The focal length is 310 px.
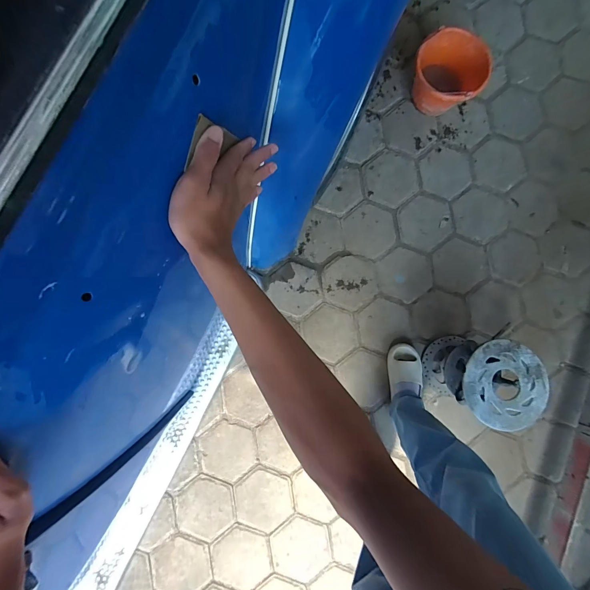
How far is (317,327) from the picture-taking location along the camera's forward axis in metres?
1.115

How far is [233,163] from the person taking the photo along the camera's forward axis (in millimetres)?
347

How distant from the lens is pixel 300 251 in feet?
3.696

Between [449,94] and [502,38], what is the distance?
1.366 ft

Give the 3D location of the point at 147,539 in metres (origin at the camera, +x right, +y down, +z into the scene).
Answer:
(-0.488, 0.812, 1.034)

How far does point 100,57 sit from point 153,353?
591mm

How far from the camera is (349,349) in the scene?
3.644 feet

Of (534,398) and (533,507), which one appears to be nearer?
(534,398)

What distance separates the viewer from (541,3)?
1153mm

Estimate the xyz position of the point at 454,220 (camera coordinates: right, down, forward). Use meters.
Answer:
(0.575, -0.269, 1.127)

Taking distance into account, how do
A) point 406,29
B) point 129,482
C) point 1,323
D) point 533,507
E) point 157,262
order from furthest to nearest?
point 406,29, point 533,507, point 129,482, point 157,262, point 1,323

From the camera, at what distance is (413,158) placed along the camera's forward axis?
1.133 m

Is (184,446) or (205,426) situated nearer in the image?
(184,446)

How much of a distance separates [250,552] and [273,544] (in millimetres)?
79

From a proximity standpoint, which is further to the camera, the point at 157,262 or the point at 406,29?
the point at 406,29

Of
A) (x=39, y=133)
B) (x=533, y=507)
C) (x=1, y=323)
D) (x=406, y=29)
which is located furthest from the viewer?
(x=406, y=29)

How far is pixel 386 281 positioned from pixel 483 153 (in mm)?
583

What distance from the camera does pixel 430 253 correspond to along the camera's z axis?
1.127 metres

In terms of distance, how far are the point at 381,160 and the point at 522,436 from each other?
109.9cm

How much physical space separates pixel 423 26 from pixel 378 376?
127.9 cm

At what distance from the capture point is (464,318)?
1.103 metres

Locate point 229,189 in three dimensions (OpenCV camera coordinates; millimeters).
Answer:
(-69, -112, 332)

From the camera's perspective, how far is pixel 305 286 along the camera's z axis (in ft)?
3.677
